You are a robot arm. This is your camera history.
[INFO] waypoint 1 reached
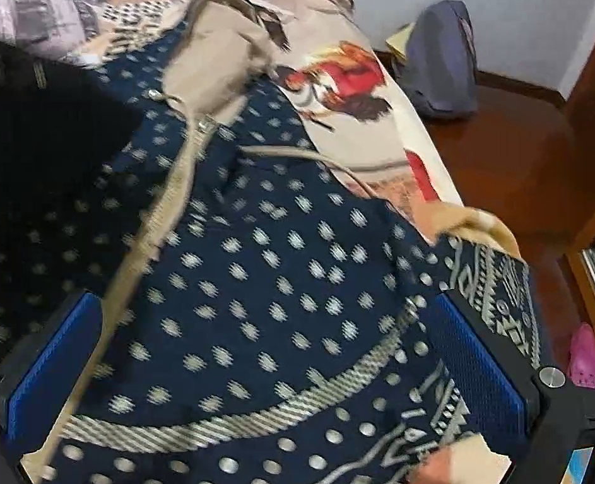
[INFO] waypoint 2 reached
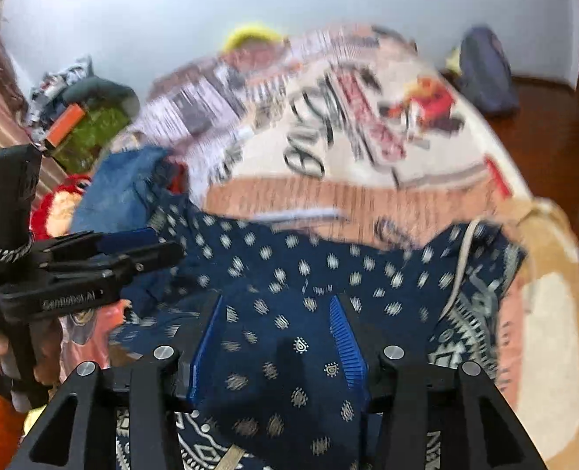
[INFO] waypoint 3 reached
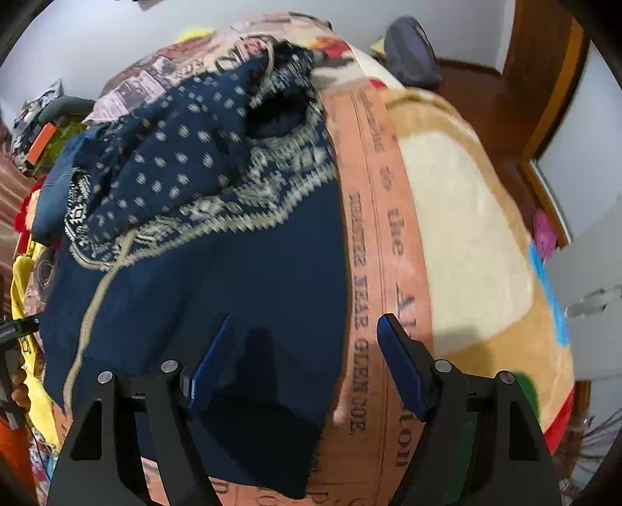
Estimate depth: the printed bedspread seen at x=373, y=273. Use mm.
145 mm

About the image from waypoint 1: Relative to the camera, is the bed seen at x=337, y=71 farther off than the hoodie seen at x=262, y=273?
Yes

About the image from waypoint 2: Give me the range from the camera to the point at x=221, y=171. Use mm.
398 mm

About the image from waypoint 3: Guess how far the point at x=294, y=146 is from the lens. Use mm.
210 mm

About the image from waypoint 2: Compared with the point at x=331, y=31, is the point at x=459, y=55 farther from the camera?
Yes

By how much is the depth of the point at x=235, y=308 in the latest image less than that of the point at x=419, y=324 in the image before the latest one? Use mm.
50 mm

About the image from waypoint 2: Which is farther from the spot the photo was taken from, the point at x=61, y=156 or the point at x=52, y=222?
The point at x=61, y=156

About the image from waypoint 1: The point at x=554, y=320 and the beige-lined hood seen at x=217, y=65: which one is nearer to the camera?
The beige-lined hood seen at x=217, y=65

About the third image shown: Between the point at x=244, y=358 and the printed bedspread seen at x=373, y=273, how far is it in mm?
91 mm

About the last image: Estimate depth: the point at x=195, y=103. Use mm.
198 mm

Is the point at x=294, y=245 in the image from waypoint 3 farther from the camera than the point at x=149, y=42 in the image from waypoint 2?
No

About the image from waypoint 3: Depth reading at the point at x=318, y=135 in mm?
203 mm

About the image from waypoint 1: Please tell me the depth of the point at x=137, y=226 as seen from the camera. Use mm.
253 mm

